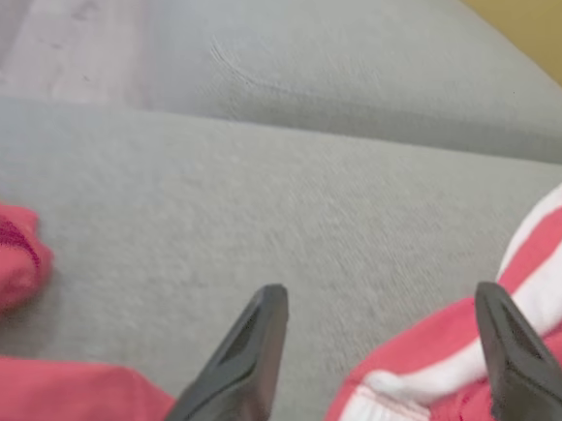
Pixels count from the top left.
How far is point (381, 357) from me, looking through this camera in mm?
141 mm
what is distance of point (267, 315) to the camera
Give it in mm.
95 mm
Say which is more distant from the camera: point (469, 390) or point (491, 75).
point (491, 75)
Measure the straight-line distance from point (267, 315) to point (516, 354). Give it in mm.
48 mm
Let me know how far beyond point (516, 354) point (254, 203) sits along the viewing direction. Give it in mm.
157 mm
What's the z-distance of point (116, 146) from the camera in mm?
253 mm
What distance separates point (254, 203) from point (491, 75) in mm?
470 mm
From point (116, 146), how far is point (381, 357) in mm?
173 mm
